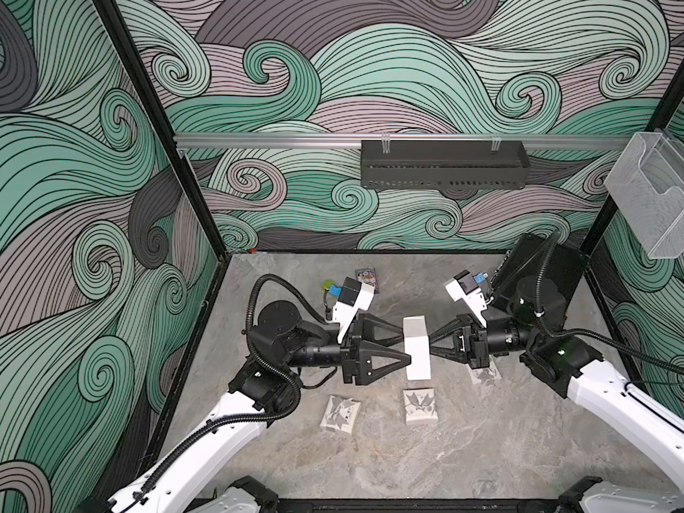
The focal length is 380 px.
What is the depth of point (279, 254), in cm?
123.4
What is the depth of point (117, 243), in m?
0.804
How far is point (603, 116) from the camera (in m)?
0.943
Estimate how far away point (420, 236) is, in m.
1.233
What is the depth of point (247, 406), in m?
0.513
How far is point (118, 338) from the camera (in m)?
0.813
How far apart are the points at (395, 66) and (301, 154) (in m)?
0.338
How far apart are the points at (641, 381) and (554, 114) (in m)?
0.720
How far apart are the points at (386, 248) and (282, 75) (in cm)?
58.8
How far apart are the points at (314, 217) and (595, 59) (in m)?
0.822
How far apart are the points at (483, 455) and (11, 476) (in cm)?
82.5
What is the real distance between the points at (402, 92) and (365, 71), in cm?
9.3
